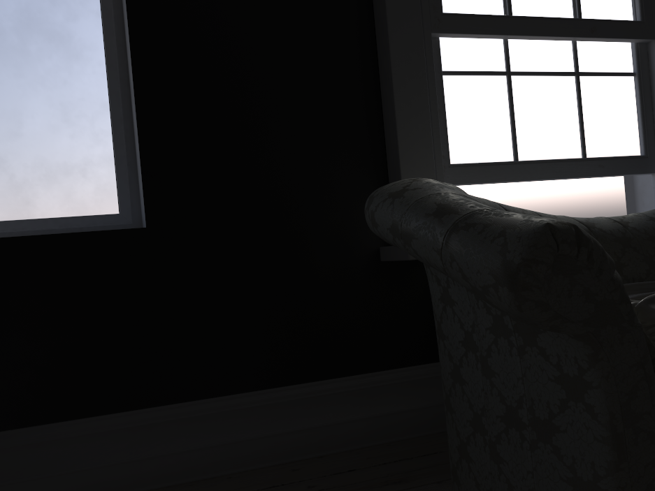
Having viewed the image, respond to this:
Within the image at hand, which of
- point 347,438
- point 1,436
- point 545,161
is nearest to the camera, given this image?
point 1,436

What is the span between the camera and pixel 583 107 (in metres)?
3.33

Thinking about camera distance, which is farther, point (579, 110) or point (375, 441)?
point (579, 110)

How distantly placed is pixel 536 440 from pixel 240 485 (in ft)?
4.53

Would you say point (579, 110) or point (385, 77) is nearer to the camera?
point (385, 77)

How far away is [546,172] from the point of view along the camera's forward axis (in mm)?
3202

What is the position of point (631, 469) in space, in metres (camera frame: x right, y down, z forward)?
(0.64, 0.47, 1.30)

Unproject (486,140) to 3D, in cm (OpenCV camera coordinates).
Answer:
(80, -52, 313)

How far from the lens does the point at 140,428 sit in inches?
100.0

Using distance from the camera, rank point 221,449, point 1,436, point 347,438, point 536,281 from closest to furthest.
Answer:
point 536,281, point 1,436, point 221,449, point 347,438

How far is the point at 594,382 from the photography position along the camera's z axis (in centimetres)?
133

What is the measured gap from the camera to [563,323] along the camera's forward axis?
1.28 metres

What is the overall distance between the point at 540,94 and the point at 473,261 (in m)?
2.20

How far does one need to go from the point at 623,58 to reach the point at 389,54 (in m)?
1.46

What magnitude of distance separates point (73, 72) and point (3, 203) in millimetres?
678

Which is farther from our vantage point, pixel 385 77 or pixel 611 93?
pixel 611 93

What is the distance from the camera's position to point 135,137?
2.76 meters

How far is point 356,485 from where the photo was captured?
2.38m

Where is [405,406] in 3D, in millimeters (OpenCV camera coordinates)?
(368, 763, 2935)

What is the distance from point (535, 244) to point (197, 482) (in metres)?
1.91

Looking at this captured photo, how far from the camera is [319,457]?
2.75 meters

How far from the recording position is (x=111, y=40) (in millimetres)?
2866

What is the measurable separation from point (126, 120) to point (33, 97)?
1.34 ft
